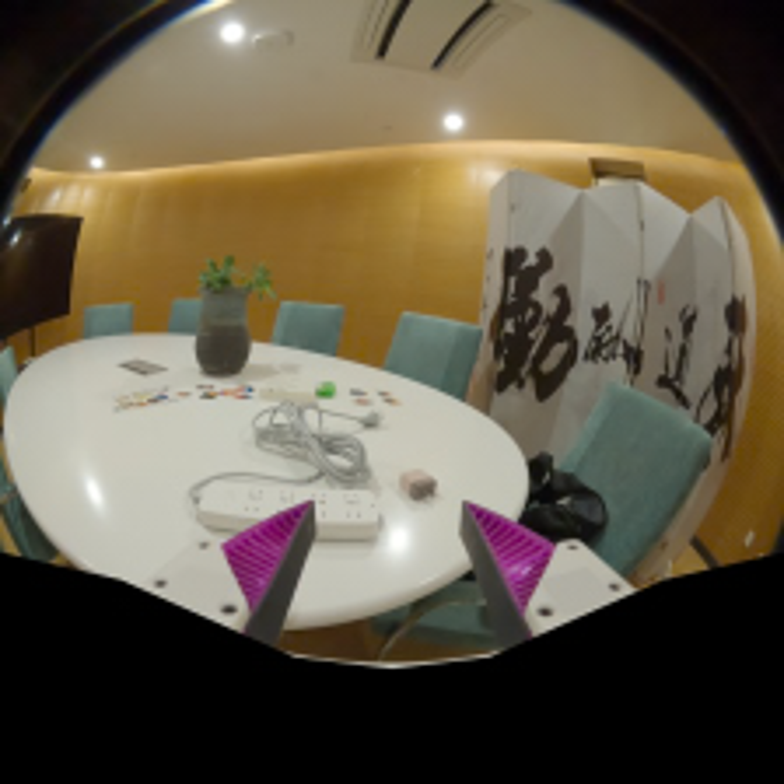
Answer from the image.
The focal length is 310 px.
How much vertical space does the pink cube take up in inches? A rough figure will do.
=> 1 inch
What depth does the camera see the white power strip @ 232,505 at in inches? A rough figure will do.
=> 12 inches
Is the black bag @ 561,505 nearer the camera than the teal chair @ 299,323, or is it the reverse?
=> the black bag
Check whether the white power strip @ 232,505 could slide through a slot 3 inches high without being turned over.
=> yep
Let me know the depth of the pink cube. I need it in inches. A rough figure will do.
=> 17 inches
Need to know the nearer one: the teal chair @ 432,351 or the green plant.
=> the green plant
